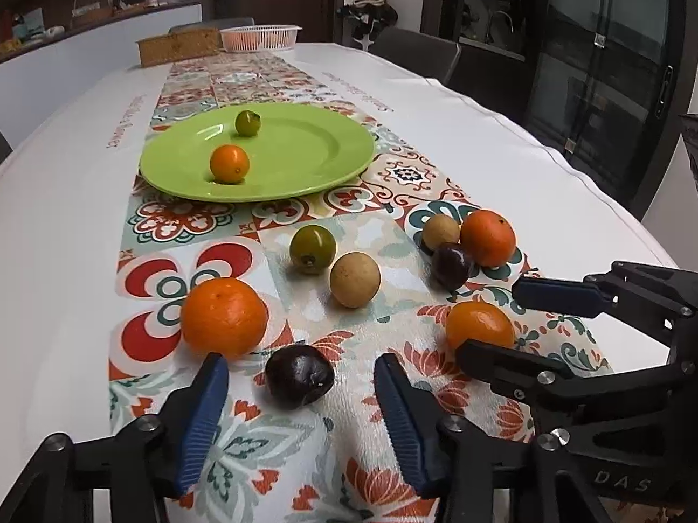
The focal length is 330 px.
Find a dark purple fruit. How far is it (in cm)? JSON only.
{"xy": [299, 376], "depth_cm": 12.9}
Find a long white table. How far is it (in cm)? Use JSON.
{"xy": [35, 287], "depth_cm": 18.4}
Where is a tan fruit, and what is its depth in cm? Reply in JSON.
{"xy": [354, 280], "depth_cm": 16.4}
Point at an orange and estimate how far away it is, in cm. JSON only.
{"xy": [480, 327], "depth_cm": 13.9}
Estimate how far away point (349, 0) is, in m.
1.69
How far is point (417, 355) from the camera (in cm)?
15.8
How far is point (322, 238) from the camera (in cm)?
18.2
